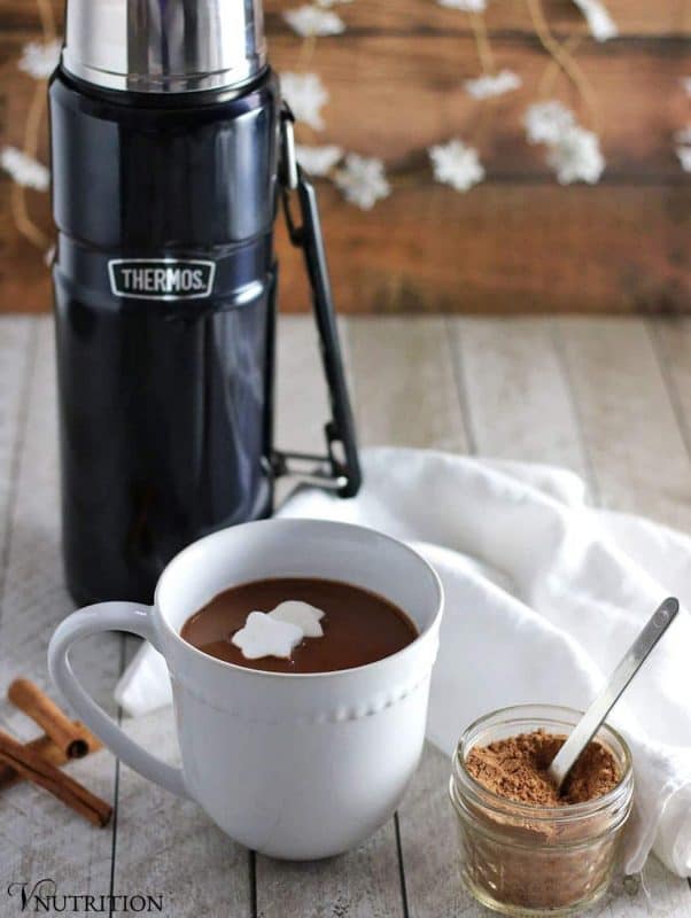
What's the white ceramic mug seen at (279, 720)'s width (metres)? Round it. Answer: Around 0.13 m, I'd say.
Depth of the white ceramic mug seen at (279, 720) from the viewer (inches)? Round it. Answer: It's about 34 in away.
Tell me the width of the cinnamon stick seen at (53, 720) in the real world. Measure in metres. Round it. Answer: I'd say 0.01 m.
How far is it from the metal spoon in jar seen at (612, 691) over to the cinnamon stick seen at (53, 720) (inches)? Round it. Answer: 10 in or so.
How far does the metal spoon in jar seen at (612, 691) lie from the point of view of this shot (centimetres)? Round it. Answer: 90 cm.
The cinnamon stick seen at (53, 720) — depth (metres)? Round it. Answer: I'd say 1.00 m.
